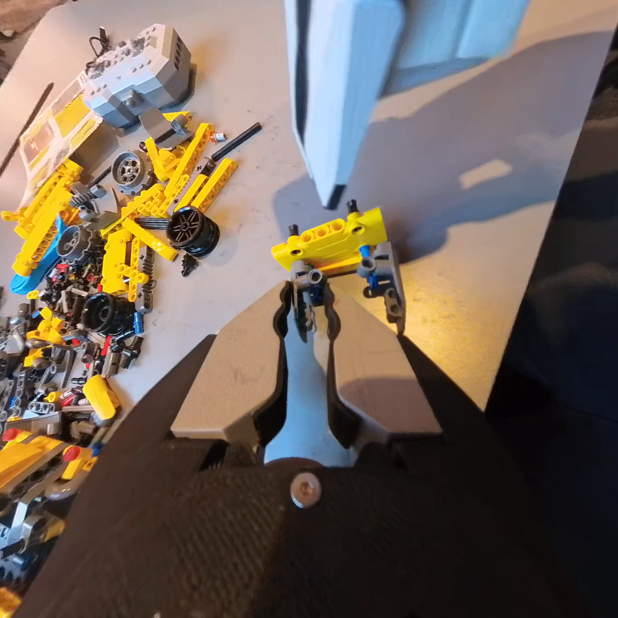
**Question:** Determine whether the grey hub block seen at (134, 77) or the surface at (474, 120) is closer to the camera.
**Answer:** the surface at (474, 120)

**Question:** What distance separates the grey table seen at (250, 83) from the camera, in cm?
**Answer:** approx. 22.2 cm

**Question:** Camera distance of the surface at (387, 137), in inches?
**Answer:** approx. 6.6 in

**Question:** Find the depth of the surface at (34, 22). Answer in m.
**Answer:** approx. 2.371 m

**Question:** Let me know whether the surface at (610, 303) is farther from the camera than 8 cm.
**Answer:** yes

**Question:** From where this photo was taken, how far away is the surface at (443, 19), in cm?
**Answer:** approx. 6.7 cm

